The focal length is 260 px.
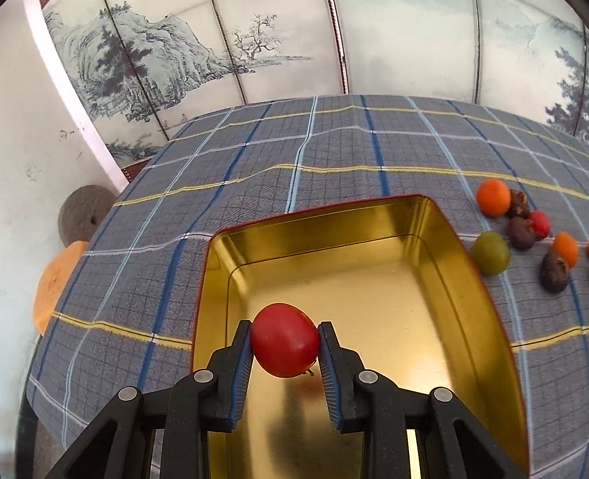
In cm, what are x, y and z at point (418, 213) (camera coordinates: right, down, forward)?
(10.0, -2.3, 18.9)

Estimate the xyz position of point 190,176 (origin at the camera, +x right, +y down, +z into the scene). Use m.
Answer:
(-0.160, -0.101, 0.364)

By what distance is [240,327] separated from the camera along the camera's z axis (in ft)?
0.345

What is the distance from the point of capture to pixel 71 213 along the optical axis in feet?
3.291

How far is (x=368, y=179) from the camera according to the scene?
276mm

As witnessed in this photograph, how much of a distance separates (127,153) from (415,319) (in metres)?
1.676

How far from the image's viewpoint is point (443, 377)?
131 millimetres

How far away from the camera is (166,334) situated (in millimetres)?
190

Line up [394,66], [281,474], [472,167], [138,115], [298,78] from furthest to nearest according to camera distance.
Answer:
[138,115] → [298,78] → [394,66] → [472,167] → [281,474]

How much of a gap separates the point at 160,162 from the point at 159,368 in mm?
402

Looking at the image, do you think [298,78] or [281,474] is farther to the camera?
[298,78]

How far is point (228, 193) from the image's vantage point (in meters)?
0.302

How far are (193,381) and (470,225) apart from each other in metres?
0.260

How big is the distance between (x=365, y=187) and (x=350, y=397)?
0.234 meters

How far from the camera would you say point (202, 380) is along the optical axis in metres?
0.068

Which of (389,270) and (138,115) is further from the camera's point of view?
(138,115)

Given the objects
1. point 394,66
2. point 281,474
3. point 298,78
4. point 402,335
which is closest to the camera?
point 281,474

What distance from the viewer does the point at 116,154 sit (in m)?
1.262

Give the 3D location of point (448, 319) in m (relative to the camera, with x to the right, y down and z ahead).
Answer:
(0.115, 0.056, 0.157)

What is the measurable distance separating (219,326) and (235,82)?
1.098 metres

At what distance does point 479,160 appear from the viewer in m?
0.279

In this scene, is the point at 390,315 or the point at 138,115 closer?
the point at 390,315

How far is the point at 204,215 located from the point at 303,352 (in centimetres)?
21.4
